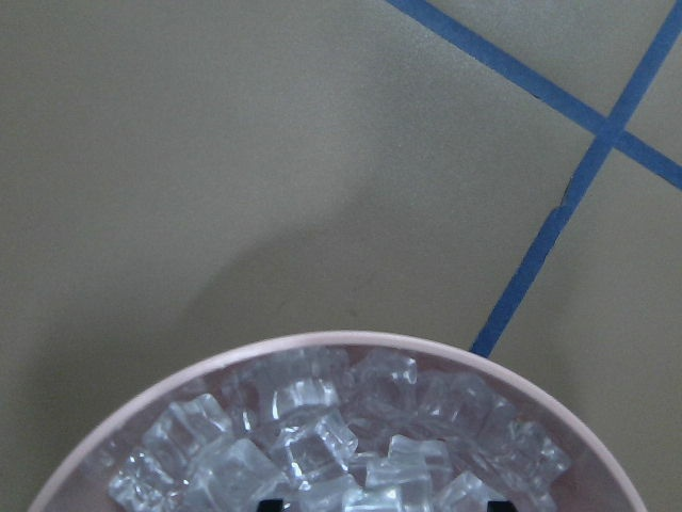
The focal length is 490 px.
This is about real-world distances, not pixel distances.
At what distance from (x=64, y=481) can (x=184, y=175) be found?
13.6cm

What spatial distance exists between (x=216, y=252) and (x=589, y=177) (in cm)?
18.4

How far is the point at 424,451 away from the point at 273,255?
0.354 ft

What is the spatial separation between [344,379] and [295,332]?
0.057 m

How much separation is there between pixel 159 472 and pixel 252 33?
7.44 inches

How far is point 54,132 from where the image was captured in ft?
0.735

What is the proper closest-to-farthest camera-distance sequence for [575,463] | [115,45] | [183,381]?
1. [183,381]
2. [575,463]
3. [115,45]

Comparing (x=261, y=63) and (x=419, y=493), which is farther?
(x=261, y=63)

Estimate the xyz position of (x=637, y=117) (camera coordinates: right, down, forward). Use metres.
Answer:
(0.145, -0.067, 0.241)

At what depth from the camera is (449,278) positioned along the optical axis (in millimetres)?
238

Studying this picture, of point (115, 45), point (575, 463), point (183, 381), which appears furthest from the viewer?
point (115, 45)

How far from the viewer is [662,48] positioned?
0.790 ft

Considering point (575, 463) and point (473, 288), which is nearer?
point (575, 463)

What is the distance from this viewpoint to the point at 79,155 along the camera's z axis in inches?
8.86

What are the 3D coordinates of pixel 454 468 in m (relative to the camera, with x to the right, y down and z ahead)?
(0.043, 0.081, 0.187)

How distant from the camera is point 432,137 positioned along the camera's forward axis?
0.235 meters

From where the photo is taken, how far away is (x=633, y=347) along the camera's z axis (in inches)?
9.67

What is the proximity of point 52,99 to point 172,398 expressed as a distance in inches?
5.88

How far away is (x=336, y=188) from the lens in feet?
0.765

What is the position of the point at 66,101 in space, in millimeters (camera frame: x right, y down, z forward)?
(-125, -69, 224)

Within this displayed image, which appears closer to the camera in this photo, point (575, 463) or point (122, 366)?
point (575, 463)

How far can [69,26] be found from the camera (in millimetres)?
223

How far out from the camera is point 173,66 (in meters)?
0.226
